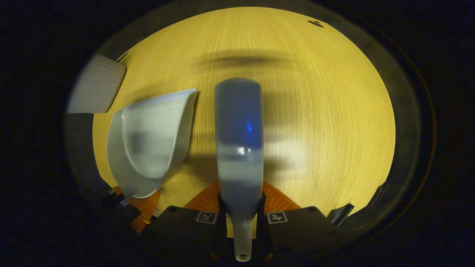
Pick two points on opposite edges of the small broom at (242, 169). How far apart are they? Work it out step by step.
Real span: about 3.5 cm
Edges: (217, 170), (263, 169)
Span in pixels = sqrt((263 - 217)^2 + (170 - 169)^2) = 46 px
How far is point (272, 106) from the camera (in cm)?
13.5
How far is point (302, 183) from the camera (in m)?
0.133
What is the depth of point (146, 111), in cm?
15.4
